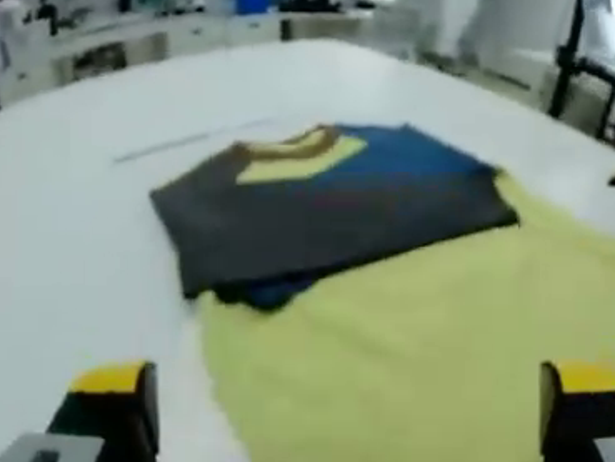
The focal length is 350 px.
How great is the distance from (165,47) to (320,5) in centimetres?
123.9

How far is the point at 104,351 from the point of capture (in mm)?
186

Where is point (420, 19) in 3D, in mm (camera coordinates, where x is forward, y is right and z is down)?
(2266, 834, -1624)

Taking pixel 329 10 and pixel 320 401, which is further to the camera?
pixel 329 10

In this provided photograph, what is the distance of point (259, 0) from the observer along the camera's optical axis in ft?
7.06

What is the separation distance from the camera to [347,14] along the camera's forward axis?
2353mm

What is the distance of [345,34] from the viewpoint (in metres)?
2.58

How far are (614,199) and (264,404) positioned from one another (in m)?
0.47

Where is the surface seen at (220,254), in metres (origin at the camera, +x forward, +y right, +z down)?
(0.244, -0.061, 0.016)

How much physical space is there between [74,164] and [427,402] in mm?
457

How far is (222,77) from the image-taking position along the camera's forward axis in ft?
2.17

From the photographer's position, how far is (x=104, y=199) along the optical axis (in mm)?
316

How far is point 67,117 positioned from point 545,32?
4776 millimetres

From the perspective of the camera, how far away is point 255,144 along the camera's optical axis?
399 millimetres

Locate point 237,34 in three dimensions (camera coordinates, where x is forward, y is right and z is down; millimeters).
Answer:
(2066, -495, -1291)

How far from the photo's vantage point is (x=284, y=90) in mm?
581

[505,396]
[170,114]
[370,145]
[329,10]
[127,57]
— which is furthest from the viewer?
[127,57]

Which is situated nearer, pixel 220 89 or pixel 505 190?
pixel 505 190

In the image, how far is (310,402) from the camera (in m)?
0.17

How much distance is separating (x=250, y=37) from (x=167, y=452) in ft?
8.04

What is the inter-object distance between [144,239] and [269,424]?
0.597 ft

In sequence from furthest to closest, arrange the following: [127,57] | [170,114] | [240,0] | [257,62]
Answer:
[127,57] > [240,0] > [257,62] > [170,114]

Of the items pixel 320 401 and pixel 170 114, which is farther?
pixel 170 114
